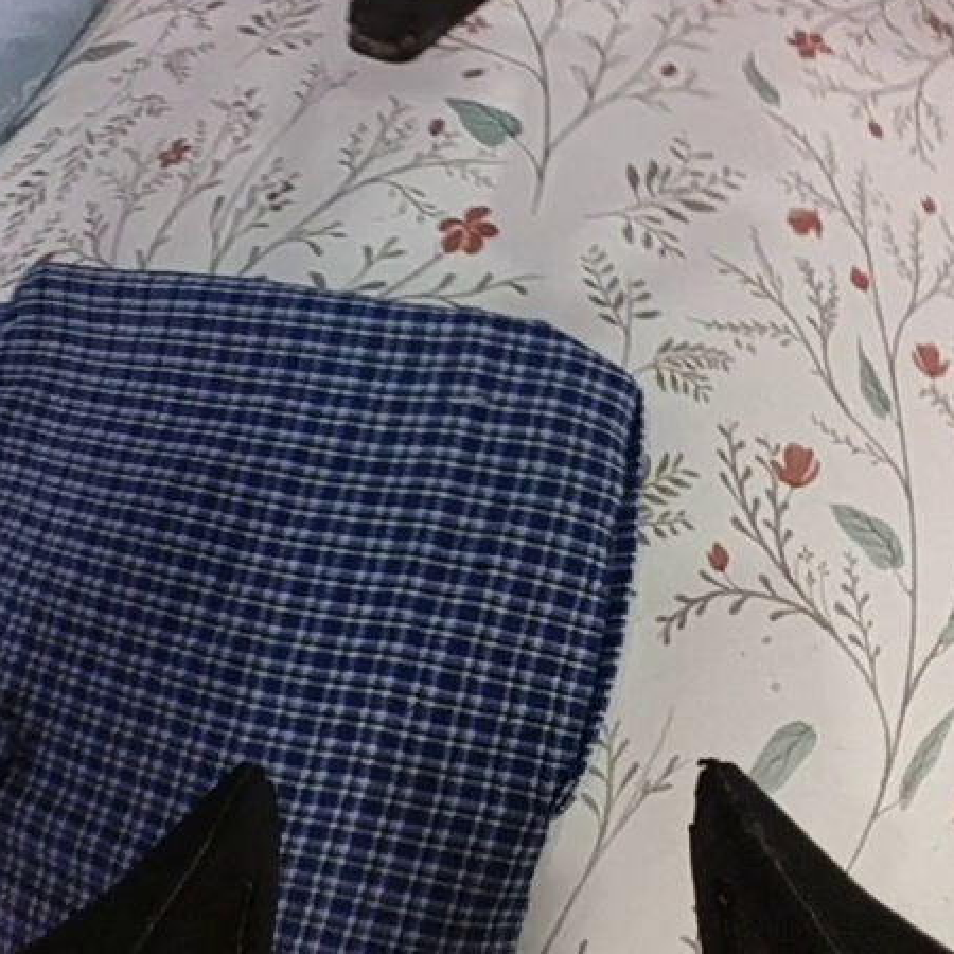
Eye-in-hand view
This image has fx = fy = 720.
If the photo were flipped horizontally, which side would the dark blue checked shirt at pixel (204,524) be on, right or left? Answer: right
If something struck the dark blue checked shirt at pixel (204,524) on its right as seen in the photo, would the dark blue checked shirt at pixel (204,524) move toward the middle or the edge of the frame? Answer: the edge
